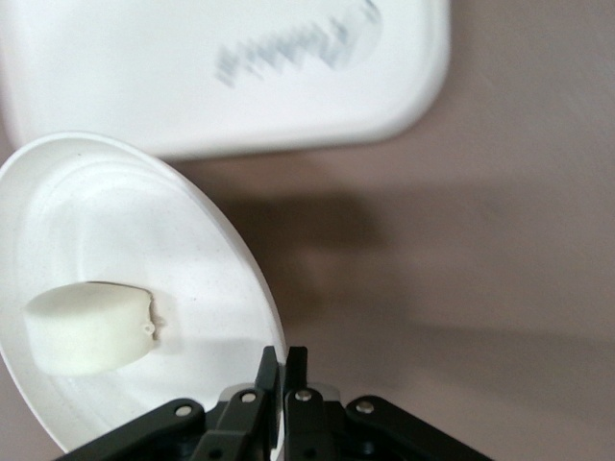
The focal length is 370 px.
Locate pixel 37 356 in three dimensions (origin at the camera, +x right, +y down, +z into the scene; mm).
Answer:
(-131, 60, 177)

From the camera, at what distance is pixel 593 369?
0.492ft

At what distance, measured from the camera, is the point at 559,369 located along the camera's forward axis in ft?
0.510

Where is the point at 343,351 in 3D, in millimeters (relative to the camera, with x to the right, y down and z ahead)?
(18, 64, 199)

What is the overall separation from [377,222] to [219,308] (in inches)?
3.43

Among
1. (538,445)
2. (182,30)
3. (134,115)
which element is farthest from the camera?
(134,115)

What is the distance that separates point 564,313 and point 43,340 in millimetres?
230

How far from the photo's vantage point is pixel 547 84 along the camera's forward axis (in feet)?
0.444

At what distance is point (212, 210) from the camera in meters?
0.143

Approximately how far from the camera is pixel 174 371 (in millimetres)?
205

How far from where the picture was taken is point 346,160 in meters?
0.178

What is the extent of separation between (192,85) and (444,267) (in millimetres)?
160

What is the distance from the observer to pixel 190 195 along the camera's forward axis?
141 mm

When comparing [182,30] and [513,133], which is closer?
[513,133]

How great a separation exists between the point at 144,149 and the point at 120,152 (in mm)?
74

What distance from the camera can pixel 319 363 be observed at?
209 millimetres

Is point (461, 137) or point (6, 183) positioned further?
point (6, 183)

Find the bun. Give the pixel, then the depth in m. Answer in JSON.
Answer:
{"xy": [91, 327], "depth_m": 0.175}
